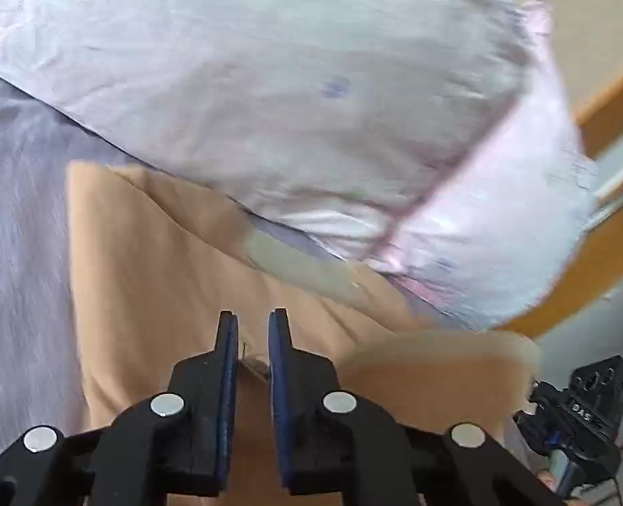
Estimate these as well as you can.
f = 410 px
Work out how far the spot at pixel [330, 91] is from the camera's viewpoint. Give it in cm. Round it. around 26 centimetres
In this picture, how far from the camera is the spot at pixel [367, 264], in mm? around 471 millimetres
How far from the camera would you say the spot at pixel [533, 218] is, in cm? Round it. around 52 centimetres
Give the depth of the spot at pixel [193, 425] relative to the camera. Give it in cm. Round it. around 8 centimetres
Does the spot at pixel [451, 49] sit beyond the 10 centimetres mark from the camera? yes
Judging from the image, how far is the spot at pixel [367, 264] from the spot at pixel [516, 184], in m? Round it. around 0.22 metres
